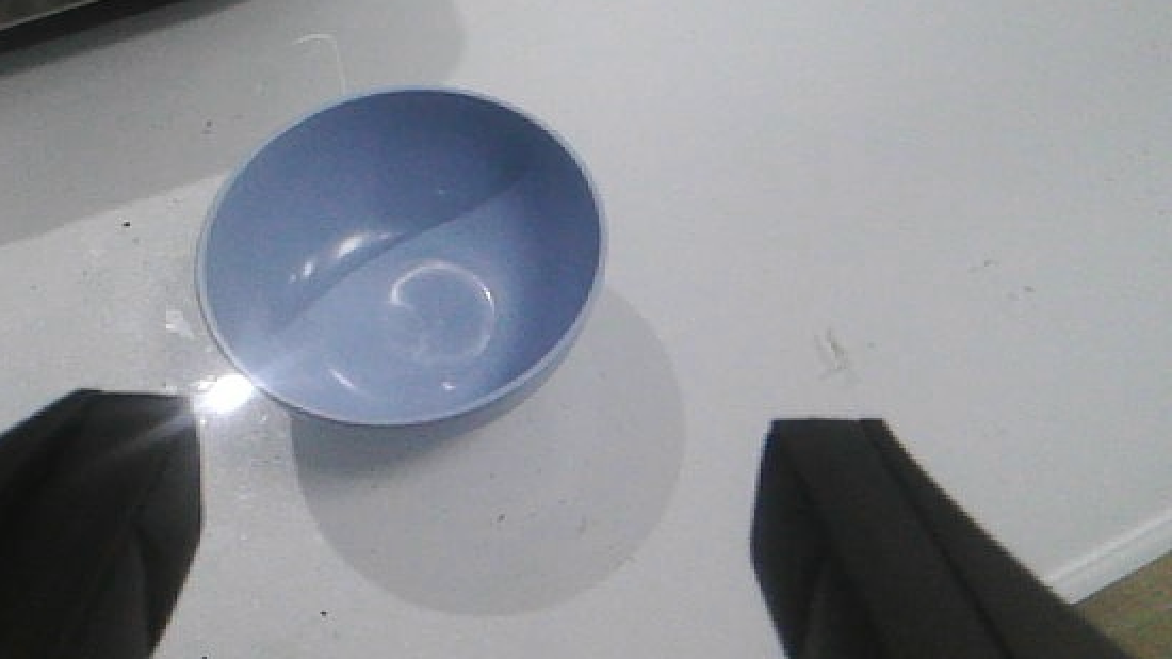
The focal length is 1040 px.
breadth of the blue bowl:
0.131 meters
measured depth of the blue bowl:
0.397 meters
